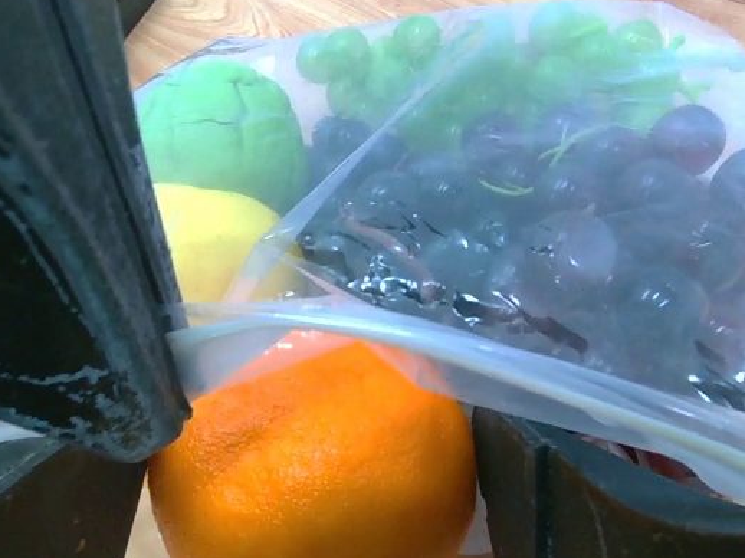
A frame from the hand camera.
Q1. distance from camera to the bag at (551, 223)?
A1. The estimated depth of the bag at (551, 223) from the camera is 15.3 centimeters.

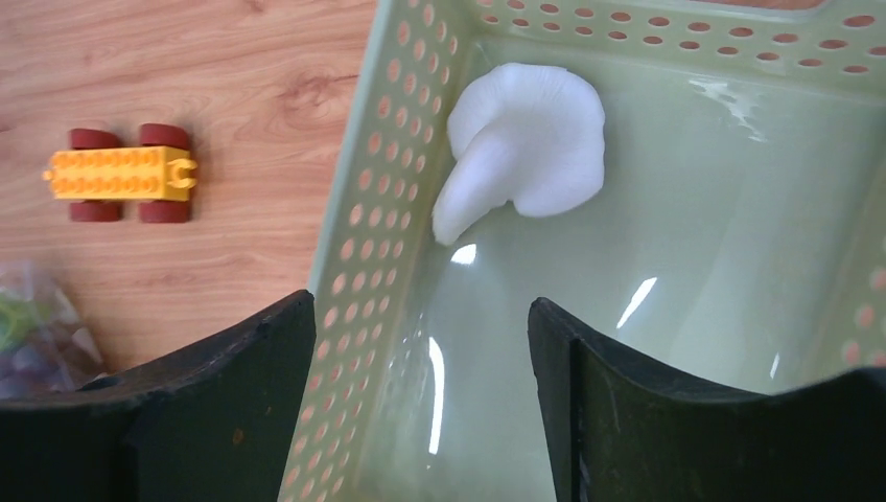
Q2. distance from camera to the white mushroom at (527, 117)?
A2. The estimated depth of the white mushroom at (527, 117) from the camera is 20.6 centimeters.

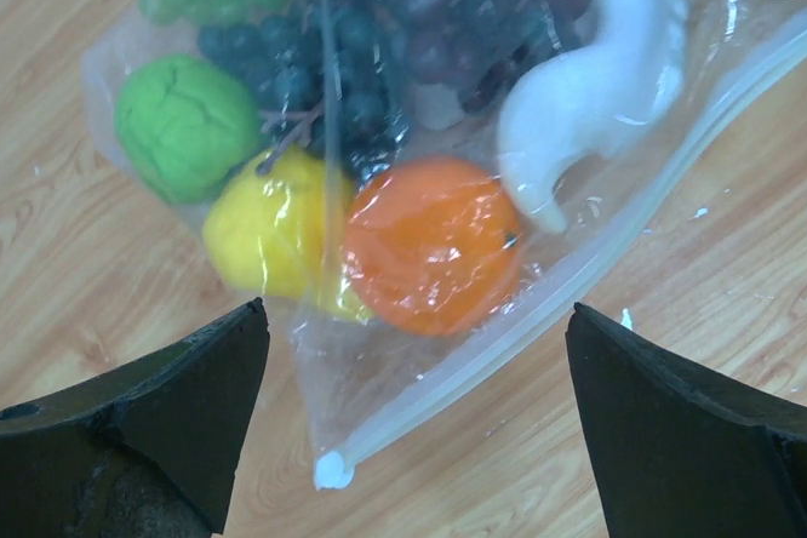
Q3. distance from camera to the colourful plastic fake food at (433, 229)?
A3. The estimated depth of the colourful plastic fake food at (433, 229) from the camera is 19.5 centimeters.

